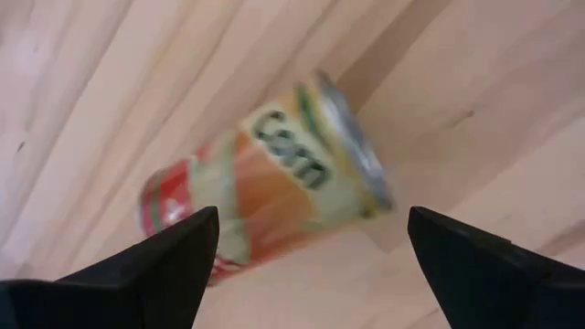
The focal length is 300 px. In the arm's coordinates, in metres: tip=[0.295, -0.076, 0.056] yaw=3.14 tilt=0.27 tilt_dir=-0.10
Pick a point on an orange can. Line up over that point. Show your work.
Orange can: at (287, 173)
Spot straight below the gripper: (321, 210)
Offset right in the image ~ -0.013 m
Offset up in the image ~ 0.015 m
Image right, in the arm's axes = (cos(yaw), sin(yaw)) = (cos(3.14), sin(3.14)) = (-1.000, 0.002)
Image up, in the arm's axes = (-sin(yaw), cos(yaw)) = (-0.002, -1.000)
Move = offset right * image right + offset up * image up = -0.013 * (-1.000, 0.002) + 0.015 * (-0.002, -1.000) = (0.013, -0.015) m
New position = tip + move = (0.295, -0.076) + (0.013, -0.015) = (0.308, -0.091) m
Length of the move = sqrt(0.013**2 + (-0.015)**2) = 0.01985 m
Lined up before the move (within 0.02 m)? 0.01985 < 0.02, so yes
